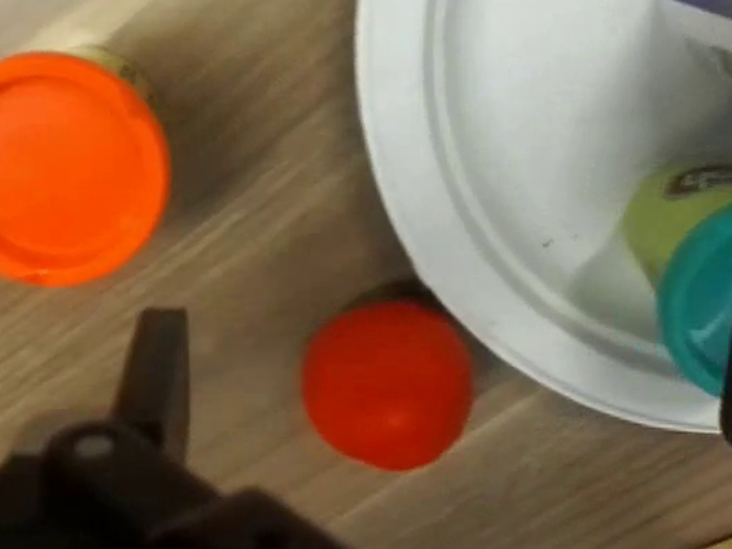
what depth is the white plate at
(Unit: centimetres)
Its depth is about 25.7 cm.
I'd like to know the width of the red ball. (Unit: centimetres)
My estimate is 4.5 cm.
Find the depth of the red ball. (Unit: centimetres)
Roughly 24.4 cm.
